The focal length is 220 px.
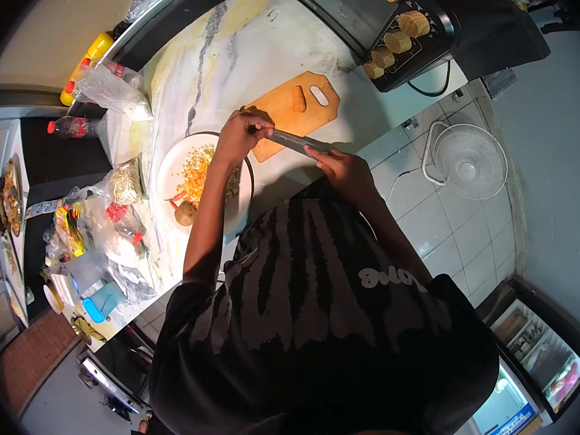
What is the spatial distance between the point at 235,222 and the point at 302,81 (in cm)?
37.1

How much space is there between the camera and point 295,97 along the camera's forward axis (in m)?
0.434

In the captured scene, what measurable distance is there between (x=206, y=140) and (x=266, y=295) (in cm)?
41.4

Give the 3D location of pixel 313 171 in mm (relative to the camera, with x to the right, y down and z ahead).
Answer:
(54, -107, 504)

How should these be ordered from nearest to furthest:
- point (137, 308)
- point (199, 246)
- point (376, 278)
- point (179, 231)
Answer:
point (376, 278), point (199, 246), point (179, 231), point (137, 308)

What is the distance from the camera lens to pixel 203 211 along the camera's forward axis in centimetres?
39.8

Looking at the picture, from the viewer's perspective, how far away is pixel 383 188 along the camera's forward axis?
4.612 ft

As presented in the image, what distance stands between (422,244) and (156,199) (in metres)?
1.732

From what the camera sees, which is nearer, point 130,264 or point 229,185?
point 229,185

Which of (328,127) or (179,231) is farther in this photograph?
(179,231)

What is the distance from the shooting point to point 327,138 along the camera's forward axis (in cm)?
48.4

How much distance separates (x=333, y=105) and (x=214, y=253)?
0.411 meters

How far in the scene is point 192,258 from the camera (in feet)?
1.289

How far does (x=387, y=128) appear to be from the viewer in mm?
476

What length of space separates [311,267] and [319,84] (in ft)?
1.347

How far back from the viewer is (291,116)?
463 mm

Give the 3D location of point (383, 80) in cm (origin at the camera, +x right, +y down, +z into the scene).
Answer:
(20.0, -30.2, 38.9)

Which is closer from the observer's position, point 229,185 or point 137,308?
point 229,185

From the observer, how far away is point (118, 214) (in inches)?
20.29

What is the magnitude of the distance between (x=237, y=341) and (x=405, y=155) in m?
1.513

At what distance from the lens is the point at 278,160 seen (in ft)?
1.609

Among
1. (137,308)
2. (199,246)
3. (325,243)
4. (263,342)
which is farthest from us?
(137,308)

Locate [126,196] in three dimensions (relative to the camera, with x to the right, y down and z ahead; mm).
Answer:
(-433, -60, 473)
